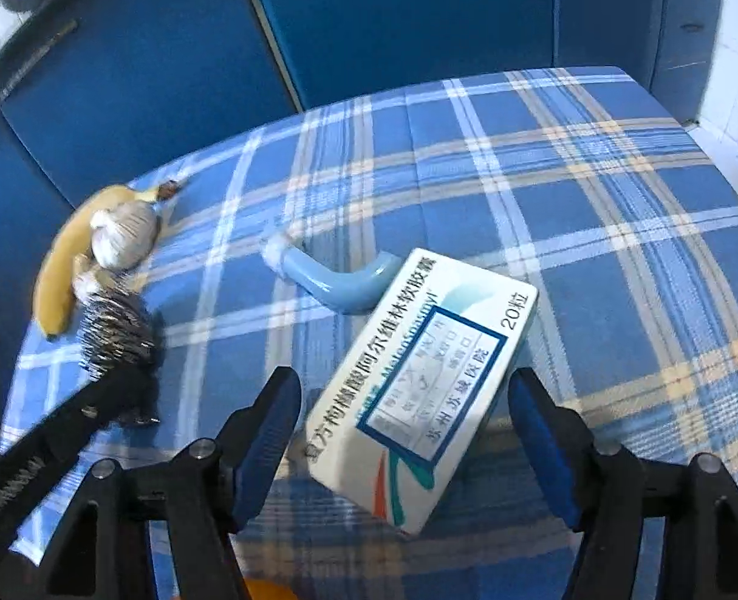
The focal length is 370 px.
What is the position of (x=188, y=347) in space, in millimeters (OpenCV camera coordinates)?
(-91, 25, 172)

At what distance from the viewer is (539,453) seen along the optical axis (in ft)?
0.27

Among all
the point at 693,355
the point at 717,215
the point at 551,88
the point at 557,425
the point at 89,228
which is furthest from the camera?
the point at 89,228

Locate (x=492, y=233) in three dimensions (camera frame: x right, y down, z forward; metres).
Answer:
(0.054, -0.029, 0.155)

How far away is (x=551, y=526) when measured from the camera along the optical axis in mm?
92

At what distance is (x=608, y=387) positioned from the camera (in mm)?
108

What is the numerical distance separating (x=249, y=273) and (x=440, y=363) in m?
0.12

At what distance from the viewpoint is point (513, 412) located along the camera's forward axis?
0.341 ft

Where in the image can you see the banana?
(67, 262)

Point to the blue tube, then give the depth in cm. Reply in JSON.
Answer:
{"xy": [338, 284], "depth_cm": 14.6}

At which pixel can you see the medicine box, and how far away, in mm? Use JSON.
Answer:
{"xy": [423, 391], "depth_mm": 110}

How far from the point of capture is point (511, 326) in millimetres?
112

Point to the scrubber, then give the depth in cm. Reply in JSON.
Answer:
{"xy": [113, 323], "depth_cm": 14.9}

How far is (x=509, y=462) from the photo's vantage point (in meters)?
0.11

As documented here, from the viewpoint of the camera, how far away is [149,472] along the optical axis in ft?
0.24

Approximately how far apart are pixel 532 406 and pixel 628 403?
0.05 meters

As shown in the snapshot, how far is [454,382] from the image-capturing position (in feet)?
0.36

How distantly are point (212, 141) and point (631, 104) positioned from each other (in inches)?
19.47

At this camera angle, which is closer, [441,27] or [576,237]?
[576,237]

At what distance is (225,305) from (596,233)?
0.18 m

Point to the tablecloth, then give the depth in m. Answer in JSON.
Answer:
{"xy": [591, 239], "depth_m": 0.139}

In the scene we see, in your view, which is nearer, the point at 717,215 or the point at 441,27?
the point at 717,215
